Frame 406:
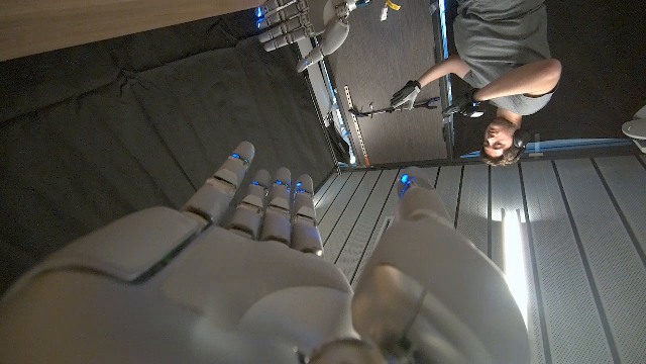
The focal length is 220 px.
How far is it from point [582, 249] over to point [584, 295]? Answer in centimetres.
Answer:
About 30 centimetres
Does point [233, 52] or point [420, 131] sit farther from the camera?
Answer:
Point [420, 131]
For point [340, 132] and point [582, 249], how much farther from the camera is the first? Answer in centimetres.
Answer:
About 115 centimetres
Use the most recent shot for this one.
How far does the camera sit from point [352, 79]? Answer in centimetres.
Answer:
About 202 centimetres
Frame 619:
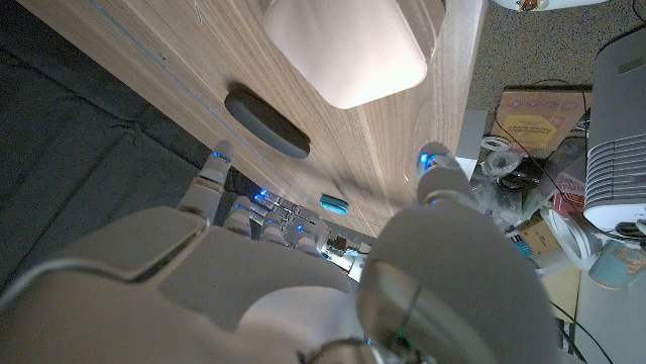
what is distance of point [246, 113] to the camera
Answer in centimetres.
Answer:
About 35 centimetres
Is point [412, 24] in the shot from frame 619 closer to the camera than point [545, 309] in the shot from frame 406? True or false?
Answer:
True
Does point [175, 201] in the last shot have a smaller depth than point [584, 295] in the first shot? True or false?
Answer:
True
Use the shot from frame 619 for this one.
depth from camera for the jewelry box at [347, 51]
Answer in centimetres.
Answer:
About 16 centimetres
